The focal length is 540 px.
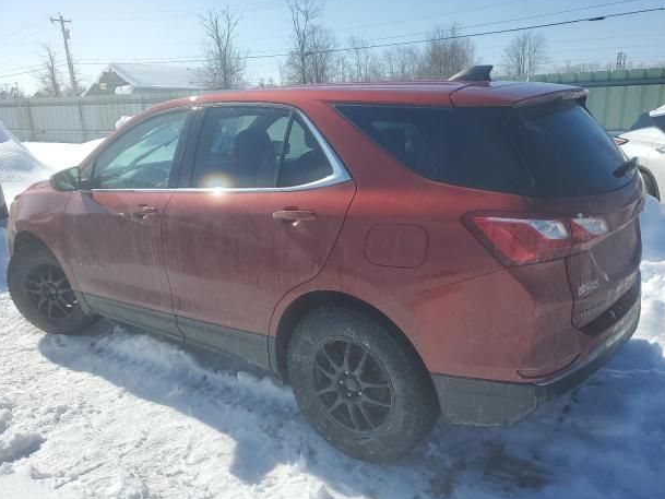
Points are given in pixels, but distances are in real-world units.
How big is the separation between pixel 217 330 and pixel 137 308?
79 cm

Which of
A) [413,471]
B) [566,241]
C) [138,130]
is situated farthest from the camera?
[138,130]

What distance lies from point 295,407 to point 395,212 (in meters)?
1.49

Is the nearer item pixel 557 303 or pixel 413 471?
pixel 557 303

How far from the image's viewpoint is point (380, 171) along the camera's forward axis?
2.41 m

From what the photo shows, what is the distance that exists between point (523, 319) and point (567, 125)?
1.04 meters

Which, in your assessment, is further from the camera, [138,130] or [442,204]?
[138,130]

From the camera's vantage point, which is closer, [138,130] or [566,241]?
[566,241]

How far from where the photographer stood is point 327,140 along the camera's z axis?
2.62 meters

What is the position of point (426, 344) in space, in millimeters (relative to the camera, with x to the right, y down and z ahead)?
(399, 404, 2299)

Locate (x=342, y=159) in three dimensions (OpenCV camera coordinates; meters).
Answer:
(0.05, -0.42, 2.54)

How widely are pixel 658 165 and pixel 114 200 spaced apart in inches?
250

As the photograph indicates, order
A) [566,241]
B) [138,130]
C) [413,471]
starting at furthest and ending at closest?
1. [138,130]
2. [413,471]
3. [566,241]

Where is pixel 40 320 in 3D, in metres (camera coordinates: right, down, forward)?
(-2.33, 0.57, 4.28)

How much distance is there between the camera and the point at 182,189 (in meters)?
3.20

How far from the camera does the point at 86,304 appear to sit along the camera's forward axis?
398 centimetres

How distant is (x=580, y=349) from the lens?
2230mm

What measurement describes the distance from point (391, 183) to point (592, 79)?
16160 mm

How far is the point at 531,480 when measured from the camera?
2545mm

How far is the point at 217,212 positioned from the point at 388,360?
1.24m

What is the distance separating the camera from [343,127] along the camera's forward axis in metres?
2.59

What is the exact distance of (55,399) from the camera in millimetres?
3351

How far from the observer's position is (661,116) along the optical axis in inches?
271
